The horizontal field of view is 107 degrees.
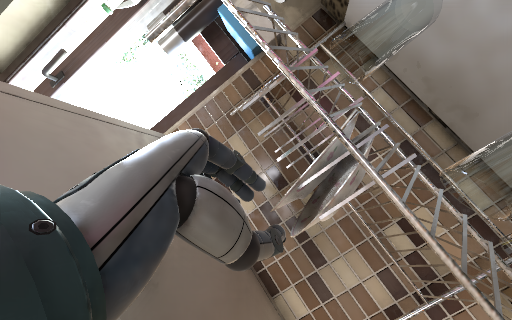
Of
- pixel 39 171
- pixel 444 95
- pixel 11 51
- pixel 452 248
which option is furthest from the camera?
pixel 11 51

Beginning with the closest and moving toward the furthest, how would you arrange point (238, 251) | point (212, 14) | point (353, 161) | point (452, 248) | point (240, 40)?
point (238, 251) → point (353, 161) → point (452, 248) → point (240, 40) → point (212, 14)

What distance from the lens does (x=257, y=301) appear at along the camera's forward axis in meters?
0.33

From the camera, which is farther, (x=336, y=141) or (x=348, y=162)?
(x=348, y=162)

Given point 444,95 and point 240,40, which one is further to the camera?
point 240,40

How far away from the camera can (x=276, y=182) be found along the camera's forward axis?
0.40m

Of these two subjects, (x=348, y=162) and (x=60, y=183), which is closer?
(x=60, y=183)

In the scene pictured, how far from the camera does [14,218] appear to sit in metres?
0.04

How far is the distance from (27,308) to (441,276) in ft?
1.62

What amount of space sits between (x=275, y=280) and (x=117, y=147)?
0.37m

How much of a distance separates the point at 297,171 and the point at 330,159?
0.21 metres

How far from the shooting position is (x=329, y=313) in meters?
0.36

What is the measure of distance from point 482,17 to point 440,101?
0.13m

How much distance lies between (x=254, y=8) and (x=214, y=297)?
0.55m

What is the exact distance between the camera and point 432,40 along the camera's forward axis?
0.25 metres

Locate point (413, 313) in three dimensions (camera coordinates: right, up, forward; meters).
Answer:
(0.251, -0.244, 0.302)

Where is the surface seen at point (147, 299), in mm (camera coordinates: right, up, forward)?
(-105, -136, 185)

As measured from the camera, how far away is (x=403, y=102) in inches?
14.24

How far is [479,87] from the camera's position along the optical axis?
24.2 centimetres

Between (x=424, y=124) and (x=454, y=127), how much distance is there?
0.04 m

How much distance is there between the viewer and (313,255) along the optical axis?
37.3 cm

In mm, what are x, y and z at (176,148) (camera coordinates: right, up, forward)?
(-38, 6, 91)

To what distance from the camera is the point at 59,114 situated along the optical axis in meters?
0.23
